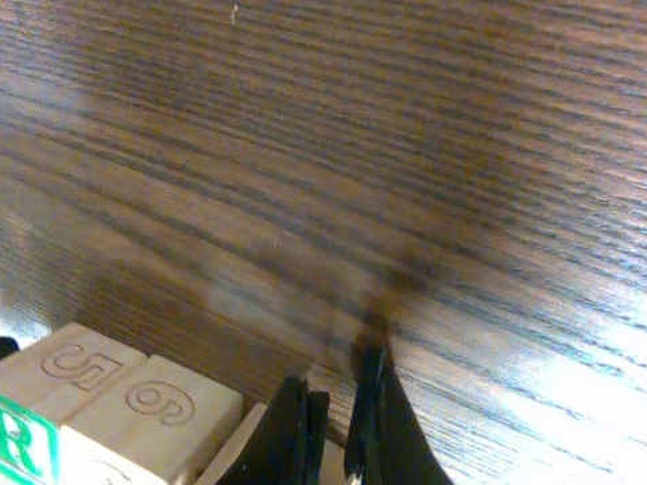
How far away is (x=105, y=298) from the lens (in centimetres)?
12.3

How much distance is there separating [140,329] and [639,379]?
11.6cm

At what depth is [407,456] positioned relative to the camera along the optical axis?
2.42 inches

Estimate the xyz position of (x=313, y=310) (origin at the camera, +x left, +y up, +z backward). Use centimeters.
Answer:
(0.2, -1.5, -9.9)

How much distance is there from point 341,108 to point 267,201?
2.6cm

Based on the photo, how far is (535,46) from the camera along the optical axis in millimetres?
70

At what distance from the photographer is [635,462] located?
0.08m

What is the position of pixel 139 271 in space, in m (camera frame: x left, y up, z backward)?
(0.049, -0.008, -0.115)

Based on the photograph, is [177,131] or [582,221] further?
[177,131]

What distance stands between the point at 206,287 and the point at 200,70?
5.0cm

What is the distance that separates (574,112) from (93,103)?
0.335 feet

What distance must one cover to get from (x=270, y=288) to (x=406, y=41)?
59 millimetres

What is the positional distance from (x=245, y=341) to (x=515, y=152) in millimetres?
74

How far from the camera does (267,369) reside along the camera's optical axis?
0.358 feet

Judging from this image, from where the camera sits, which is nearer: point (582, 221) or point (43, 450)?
point (582, 221)

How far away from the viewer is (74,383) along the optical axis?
0.11 metres

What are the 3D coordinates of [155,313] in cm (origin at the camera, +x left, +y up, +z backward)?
(4.5, -1.9, -11.7)

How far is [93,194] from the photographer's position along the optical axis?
0.11 meters

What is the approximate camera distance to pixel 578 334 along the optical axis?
0.264ft

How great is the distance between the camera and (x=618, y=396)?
8.1cm
